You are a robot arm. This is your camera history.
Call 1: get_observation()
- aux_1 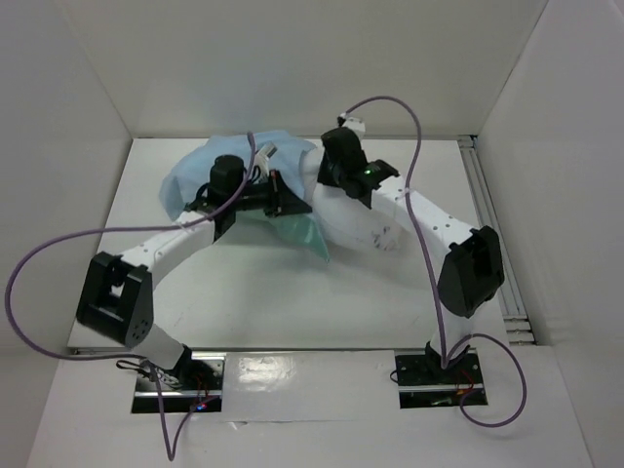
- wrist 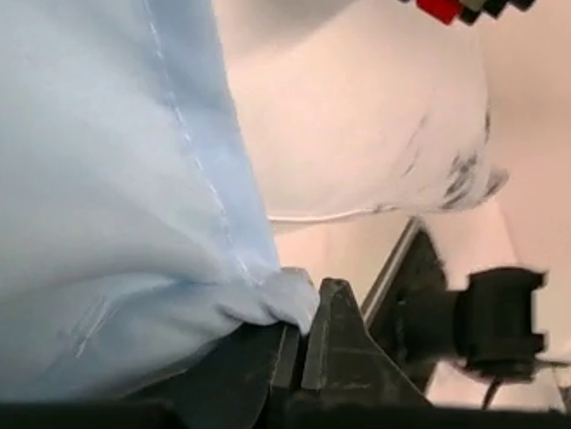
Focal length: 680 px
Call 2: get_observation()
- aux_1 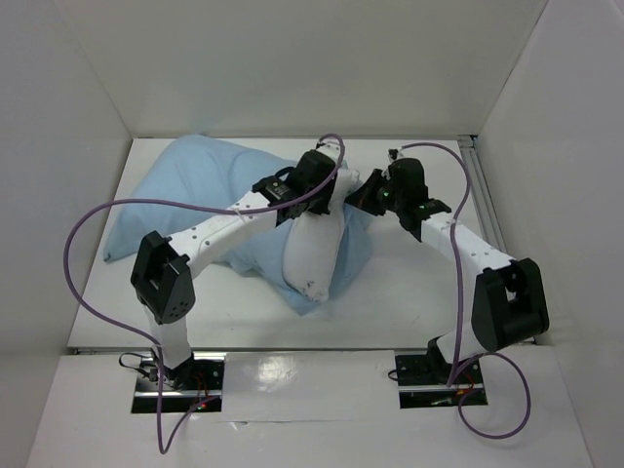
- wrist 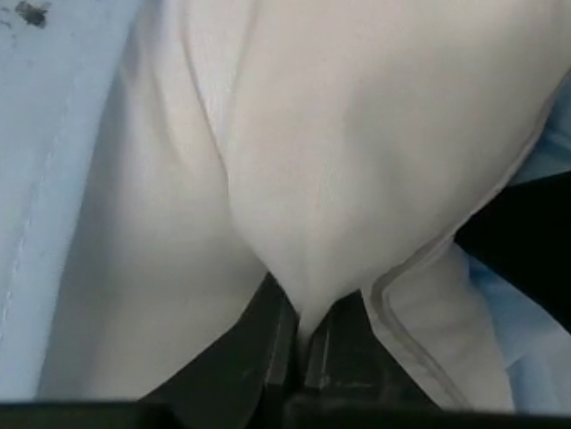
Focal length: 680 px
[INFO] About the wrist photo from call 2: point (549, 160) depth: 15.2 cm.
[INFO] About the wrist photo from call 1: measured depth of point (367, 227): 58.7 cm.
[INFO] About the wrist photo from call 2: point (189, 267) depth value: 15.7 cm.
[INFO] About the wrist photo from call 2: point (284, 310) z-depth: 11.9 cm.
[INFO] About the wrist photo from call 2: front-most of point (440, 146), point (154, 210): Point (440, 146).
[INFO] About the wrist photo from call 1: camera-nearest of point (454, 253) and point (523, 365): Point (523, 365).
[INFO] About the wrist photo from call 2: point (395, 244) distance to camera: 12.8 cm.
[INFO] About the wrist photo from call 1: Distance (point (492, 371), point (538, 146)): 33.1 cm.
